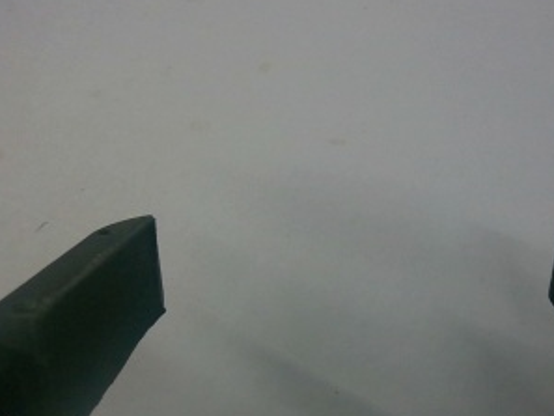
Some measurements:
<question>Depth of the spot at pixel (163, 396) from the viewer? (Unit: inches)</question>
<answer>Approximately 4.7 in.</answer>
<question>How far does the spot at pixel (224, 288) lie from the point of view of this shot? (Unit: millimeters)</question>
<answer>Approximately 134 mm.</answer>
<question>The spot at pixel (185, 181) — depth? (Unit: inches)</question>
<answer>Approximately 6.3 in.</answer>
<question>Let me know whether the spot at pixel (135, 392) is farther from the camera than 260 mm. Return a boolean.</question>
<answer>False</answer>
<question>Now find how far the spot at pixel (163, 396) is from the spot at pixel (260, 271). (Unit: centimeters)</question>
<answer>Approximately 4.5 cm.</answer>
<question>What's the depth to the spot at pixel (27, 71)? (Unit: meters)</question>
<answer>Approximately 0.228 m.</answer>
